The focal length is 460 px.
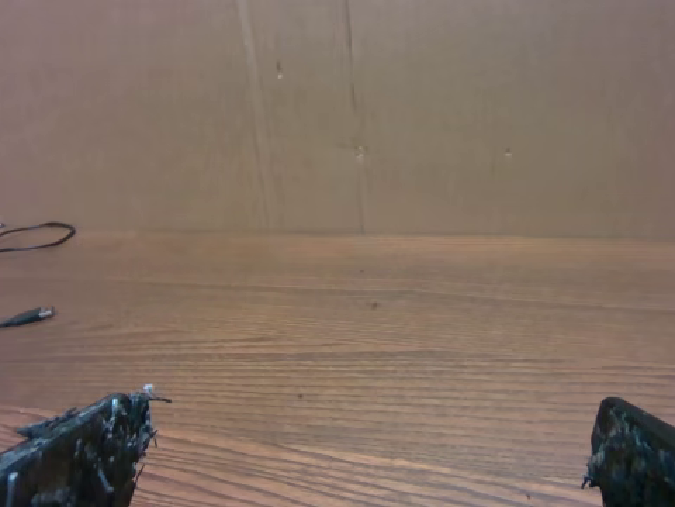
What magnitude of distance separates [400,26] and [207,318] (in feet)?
1.322

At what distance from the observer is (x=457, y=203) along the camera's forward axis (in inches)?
23.71

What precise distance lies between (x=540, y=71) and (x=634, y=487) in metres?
0.534

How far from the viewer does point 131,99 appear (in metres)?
0.683

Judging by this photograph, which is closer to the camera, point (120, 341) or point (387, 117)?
point (120, 341)

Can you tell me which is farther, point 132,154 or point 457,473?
point 132,154

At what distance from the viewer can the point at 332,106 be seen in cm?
59.9

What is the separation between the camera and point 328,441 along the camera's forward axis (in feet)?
1.064

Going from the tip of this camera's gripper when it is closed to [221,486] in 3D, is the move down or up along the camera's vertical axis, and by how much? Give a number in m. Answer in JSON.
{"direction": "down", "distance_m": 0.117}

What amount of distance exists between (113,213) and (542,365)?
69.9 centimetres

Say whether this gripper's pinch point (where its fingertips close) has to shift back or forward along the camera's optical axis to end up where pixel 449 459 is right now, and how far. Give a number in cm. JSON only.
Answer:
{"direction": "forward", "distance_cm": 20.2}

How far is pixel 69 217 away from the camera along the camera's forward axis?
0.814 meters

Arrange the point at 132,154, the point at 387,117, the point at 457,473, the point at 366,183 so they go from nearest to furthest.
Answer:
the point at 457,473 < the point at 387,117 < the point at 366,183 < the point at 132,154

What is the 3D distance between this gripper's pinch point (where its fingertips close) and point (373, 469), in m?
0.231

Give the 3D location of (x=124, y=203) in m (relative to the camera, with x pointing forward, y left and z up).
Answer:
(0.767, 0.344, 0.081)

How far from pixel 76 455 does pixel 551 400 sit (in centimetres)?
33.3

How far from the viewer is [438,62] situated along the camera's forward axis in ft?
1.769

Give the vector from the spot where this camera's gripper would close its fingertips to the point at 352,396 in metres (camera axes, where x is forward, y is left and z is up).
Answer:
(0.267, -0.005, -0.079)

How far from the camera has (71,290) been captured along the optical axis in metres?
0.594

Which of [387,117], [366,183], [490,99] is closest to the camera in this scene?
[490,99]

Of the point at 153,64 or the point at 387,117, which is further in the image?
the point at 153,64

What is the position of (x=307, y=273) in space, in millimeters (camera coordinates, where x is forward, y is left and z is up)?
(562, 35, -25)

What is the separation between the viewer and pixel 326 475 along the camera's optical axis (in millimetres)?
299

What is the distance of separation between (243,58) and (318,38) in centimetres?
10.7

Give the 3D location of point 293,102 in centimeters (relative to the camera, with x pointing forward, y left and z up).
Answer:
(61.3, 5.8, 20.2)

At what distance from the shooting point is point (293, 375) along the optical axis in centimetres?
39.4

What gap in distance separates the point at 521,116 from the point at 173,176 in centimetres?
50.8
